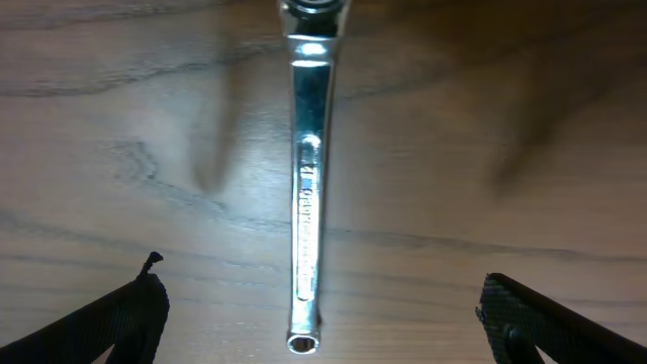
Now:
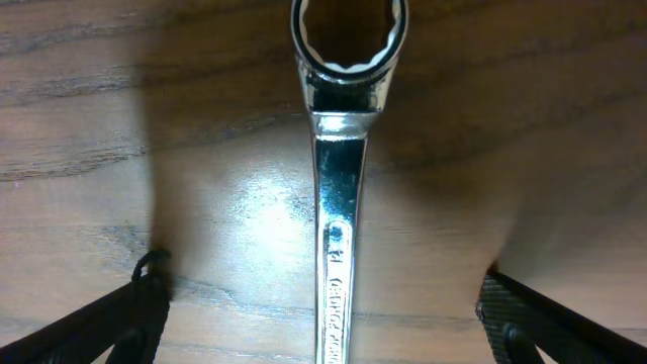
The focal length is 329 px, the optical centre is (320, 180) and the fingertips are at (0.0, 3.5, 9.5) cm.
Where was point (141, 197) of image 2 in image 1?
[148, 116]
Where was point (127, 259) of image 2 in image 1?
[136, 172]
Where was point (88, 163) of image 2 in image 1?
[104, 83]
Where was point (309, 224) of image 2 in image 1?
[288, 144]
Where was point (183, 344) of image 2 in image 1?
[181, 252]
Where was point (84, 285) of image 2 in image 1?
[99, 196]
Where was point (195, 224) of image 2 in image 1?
[193, 143]
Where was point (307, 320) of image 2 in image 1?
[286, 233]
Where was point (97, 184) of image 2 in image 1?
[112, 102]
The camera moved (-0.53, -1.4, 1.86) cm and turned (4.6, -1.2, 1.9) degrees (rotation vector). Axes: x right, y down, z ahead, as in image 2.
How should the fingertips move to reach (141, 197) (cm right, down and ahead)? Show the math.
Match in image 1: (148, 116)
Lens distortion: small
Corrected for the turn = (148, 116) rotated by (-4.6, 1.2, -1.9) degrees = (157, 149)
Parallax in y = 149 - 197 = -48 px
Pixels from centre = 149 - 180 = -31 px
Depth = (focal length * move down - pixels from centre * move ahead) / parallax = (329 * (-1.4) - (-31) * 1.86) / (-48) = (-460.6 - (-57.66)) / (-48) = -402.94 / (-48) = 8.4 cm
Right of the camera = (x - centre x) * depth / focal length = (141 - 320) * 8.4 / 329 = -4.6 cm
Down from the camera = (y - centre y) * depth / focal length = (197 - 180) * 8.4 / 329 = 0.4 cm
From the fingertips = (right, down, depth) - fingertips = (-4.6, 0.4, 8.4) - (0.0, 3.5, 9.5) = (-4.6, -3.1, -1.1) cm
Between the fingers? no
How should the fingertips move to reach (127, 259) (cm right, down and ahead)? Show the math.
Match in image 1: (136, 172)
Lens distortion: small
Corrected for the turn = (136, 172) rotated by (-4.6, 1.2, -1.9) degrees = (145, 204)
Parallax in y = 204 - 259 = -55 px
Pixels from centre = 204 - 180 = 24 px
Depth = (focal length * move down - pixels from centre * move ahead) / parallax = (329 * (-1.4) - 24 * 1.86) / (-55) = (-460.6 - 44.64) / (-55) = -505.24 / (-55) = 9.2 cm
Right of the camera = (x - centre x) * depth / focal length = (127 - 320) * 9.2 / 329 = -5.4 cm
Down from the camera = (y - centre y) * depth / focal length = (259 - 180) * 9.2 / 329 = 2.2 cm
From the fingertips = (right, down, depth) - fingertips = (-5.4, 2.2, 9.2) - (0.0, 3.5, 9.5) = (-5.4, -1.3, -0.3) cm
Between the fingers? no
